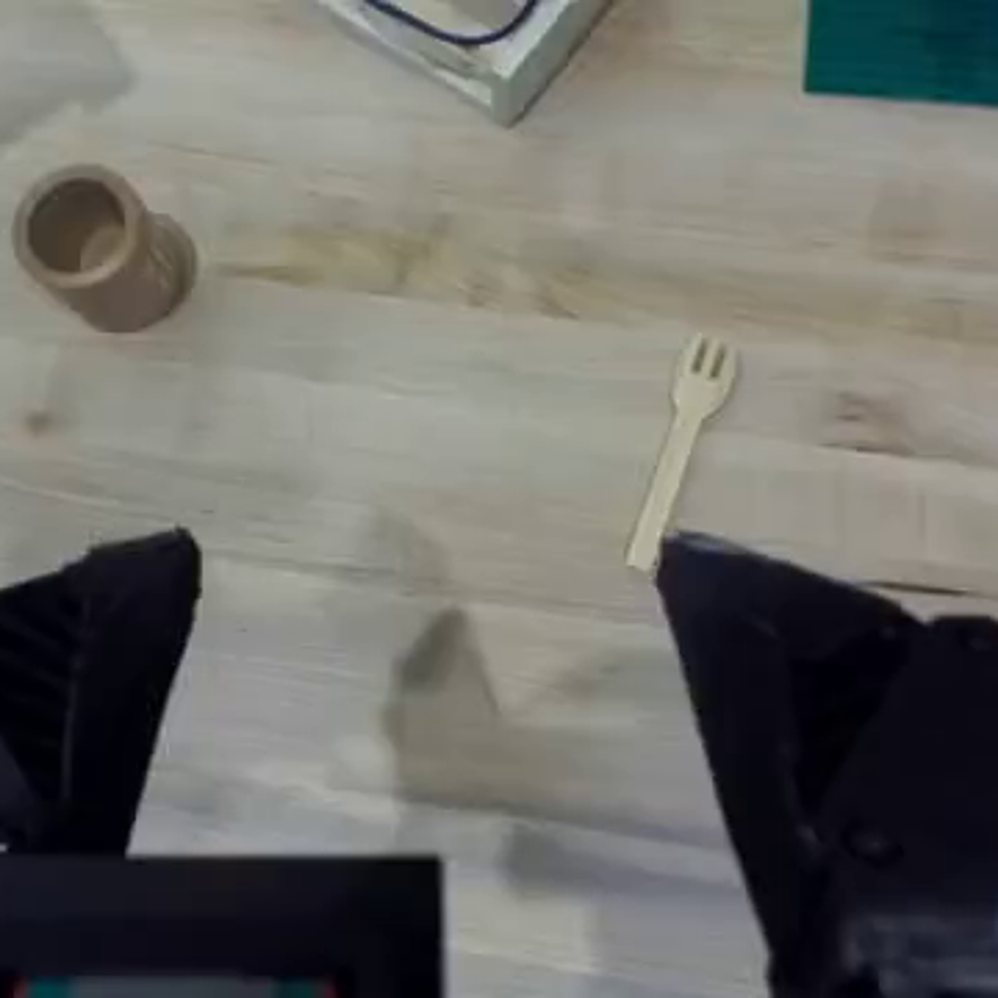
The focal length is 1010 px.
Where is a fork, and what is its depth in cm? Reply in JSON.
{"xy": [683, 447], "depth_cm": 45.6}
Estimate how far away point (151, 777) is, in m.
0.448
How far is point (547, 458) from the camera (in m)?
0.463
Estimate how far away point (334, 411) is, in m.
0.475
